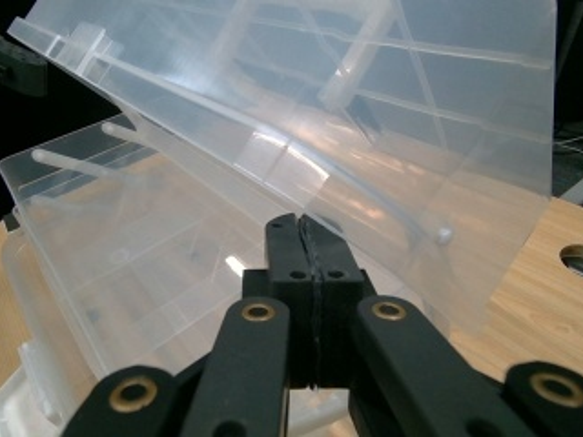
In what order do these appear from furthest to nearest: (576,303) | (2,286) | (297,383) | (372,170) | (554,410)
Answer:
(2,286) → (576,303) → (372,170) → (297,383) → (554,410)

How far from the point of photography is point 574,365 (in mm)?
319

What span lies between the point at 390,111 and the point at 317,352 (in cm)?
6.1

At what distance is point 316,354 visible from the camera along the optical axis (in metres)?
0.079

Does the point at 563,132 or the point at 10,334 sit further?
the point at 563,132

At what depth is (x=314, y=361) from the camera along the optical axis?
79mm

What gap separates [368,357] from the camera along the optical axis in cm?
6.4

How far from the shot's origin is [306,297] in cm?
7.8

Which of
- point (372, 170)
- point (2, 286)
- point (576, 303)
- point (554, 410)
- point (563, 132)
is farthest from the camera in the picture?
point (563, 132)

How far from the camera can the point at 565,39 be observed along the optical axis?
1.727 m

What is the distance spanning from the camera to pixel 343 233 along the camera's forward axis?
9.3cm

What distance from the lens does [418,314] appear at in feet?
0.228

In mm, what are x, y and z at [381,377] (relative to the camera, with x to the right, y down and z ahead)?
(13, 24, 60)

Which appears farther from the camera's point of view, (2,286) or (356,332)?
(2,286)

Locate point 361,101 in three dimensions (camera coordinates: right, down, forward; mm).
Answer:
(17, -29, 99)

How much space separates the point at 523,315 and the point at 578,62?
184.7 cm

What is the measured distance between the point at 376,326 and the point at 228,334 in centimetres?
2.4

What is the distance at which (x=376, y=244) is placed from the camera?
94 millimetres

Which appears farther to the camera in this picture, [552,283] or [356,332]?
[552,283]

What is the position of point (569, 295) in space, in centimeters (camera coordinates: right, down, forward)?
(24.9, 7.0, 37.0)

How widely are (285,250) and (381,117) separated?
0.136 ft

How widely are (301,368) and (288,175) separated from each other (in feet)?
0.138

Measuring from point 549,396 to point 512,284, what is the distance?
37.5 centimetres
